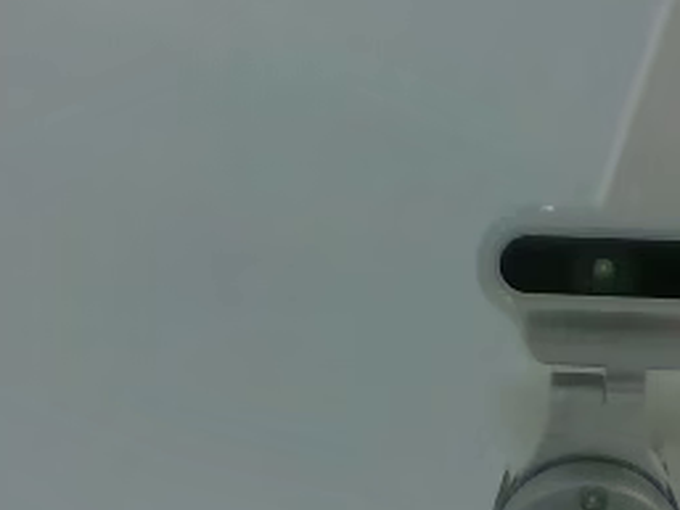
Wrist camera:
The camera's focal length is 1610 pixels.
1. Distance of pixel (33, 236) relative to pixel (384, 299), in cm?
The distance is about 20.4 centimeters.
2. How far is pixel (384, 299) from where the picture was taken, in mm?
Roughly 896 millimeters.
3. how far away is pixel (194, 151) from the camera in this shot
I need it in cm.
It's roughly 90.6 centimeters from the lens.
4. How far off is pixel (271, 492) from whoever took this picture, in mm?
Somewhere near 907 millimeters.
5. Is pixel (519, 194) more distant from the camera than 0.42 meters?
yes
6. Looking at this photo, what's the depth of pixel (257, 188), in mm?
About 903 millimeters from the camera.
